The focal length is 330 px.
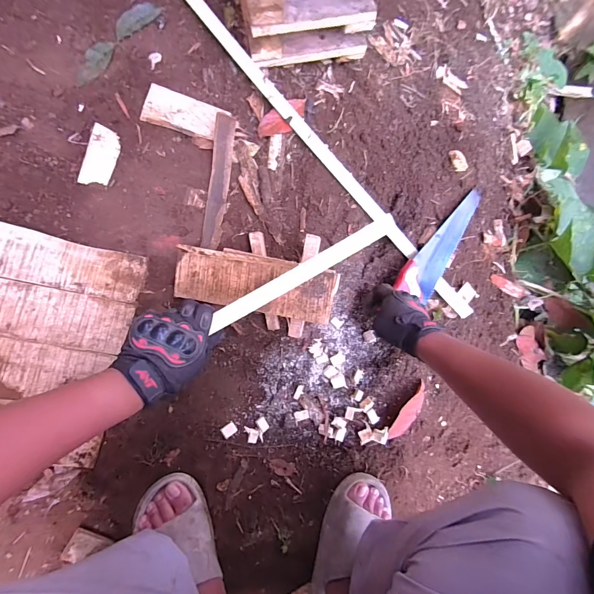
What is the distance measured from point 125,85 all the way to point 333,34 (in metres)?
0.43

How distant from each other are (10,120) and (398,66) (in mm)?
790

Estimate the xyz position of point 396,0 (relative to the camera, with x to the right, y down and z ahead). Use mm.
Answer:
(241, -718, 808)

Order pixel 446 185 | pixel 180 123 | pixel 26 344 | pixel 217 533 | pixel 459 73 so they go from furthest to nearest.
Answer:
pixel 459 73 > pixel 446 185 > pixel 180 123 > pixel 217 533 > pixel 26 344

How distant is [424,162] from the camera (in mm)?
751

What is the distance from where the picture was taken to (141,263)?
605 millimetres

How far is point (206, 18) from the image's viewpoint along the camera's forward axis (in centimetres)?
67.7

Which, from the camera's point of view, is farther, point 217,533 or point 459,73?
point 459,73

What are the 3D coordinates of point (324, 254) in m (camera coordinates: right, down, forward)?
(0.041, -0.063, 0.499)

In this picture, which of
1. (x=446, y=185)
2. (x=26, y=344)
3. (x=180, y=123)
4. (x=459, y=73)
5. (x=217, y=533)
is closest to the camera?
(x=26, y=344)

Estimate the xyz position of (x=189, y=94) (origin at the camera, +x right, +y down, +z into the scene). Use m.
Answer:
(-0.212, -0.401, 0.661)

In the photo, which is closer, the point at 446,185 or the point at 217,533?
the point at 217,533

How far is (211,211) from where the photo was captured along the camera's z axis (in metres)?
0.63

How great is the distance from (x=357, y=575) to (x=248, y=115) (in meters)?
0.82

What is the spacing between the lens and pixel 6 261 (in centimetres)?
53.0

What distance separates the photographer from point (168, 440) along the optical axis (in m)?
0.59

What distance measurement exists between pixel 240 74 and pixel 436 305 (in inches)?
24.81

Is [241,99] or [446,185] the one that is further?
[446,185]

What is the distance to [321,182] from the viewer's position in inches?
27.13

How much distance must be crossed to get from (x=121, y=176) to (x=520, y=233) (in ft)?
2.99

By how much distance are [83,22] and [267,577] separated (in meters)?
1.07

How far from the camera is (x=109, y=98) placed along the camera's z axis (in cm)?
61.5

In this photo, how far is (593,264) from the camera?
829mm
